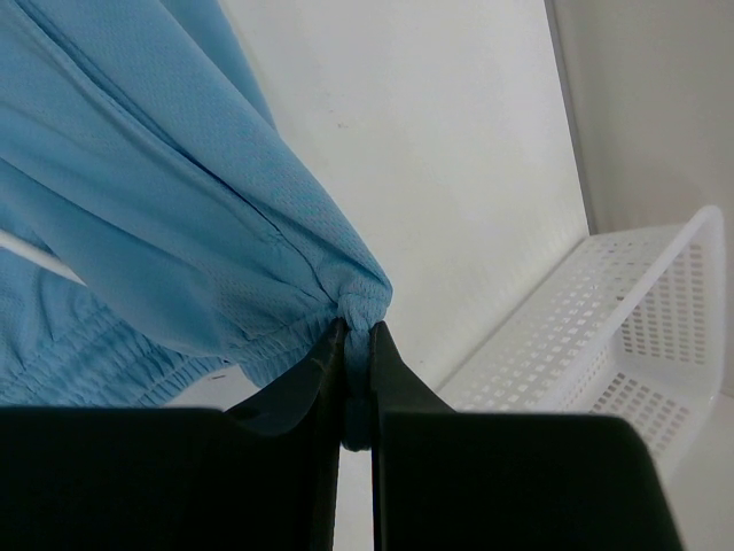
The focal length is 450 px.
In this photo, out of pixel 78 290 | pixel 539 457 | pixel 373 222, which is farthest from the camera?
pixel 373 222

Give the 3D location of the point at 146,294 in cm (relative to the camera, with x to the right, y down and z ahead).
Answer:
(-9.1, 0.9, 17.6)

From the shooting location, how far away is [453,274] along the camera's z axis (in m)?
0.356

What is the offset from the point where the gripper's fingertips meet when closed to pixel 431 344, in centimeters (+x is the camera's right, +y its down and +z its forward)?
(4.9, 3.9, 21.1)

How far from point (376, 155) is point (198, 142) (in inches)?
5.81

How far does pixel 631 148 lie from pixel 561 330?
0.203m

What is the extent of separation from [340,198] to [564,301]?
0.214 meters

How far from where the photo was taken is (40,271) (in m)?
0.185

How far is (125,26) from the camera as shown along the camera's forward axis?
0.493ft

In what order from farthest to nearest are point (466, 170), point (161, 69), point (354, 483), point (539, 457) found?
point (466, 170) → point (161, 69) → point (354, 483) → point (539, 457)

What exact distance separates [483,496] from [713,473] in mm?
577

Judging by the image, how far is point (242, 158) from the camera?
16.3cm

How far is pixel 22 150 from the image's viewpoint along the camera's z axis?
158mm

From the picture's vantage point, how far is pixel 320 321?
173mm

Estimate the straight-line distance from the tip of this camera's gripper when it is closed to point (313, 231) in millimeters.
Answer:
44

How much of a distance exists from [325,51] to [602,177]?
12.98 inches

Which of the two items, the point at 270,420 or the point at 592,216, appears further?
the point at 592,216

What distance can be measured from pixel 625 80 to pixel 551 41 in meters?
0.078

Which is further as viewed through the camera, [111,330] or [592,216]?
[592,216]

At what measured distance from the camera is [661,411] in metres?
0.495

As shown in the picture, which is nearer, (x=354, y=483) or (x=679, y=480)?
(x=354, y=483)

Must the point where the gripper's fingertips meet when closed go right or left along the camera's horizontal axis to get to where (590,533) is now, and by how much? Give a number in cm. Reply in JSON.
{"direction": "right", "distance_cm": 2.0}

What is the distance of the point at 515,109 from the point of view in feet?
1.174

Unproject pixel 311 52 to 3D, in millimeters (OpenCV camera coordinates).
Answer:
(-37, -123, 251)

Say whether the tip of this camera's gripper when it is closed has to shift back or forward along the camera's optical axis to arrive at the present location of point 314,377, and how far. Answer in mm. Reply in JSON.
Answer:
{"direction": "back", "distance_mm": 54}

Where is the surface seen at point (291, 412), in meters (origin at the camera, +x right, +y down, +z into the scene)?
(-0.014, 0.023, 0.075)

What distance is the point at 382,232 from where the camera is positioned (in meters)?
0.307
